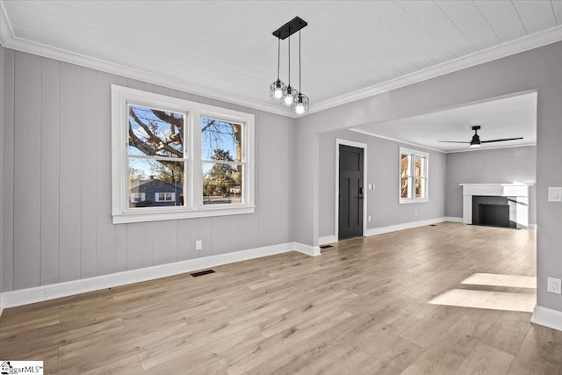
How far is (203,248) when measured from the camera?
155 inches

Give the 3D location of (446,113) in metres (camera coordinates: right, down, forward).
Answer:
(3.02, -1.35, 4.86)

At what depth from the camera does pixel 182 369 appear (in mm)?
1785

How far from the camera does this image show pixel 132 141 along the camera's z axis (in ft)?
11.2

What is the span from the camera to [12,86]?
263cm

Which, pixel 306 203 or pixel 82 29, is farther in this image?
pixel 306 203

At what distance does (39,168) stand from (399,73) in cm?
417

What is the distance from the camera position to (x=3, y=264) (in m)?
2.59

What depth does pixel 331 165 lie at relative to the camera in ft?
19.1

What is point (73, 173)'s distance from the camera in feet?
9.66

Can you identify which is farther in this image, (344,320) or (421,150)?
(421,150)

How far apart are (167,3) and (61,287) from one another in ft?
9.95

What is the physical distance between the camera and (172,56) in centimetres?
294

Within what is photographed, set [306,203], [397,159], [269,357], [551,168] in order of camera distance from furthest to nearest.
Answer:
[397,159], [306,203], [551,168], [269,357]

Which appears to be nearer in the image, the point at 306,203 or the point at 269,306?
the point at 269,306

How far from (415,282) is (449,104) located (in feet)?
7.23

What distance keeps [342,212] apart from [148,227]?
406 centimetres

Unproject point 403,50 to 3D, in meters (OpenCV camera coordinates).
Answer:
(1.27, -1.42, 2.75)

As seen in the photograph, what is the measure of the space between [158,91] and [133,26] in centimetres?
118

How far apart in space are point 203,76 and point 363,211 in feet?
15.7

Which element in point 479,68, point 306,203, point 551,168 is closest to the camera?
point 551,168

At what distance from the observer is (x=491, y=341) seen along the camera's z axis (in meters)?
2.12

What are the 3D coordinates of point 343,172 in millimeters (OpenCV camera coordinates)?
(1442, -343, 6109)
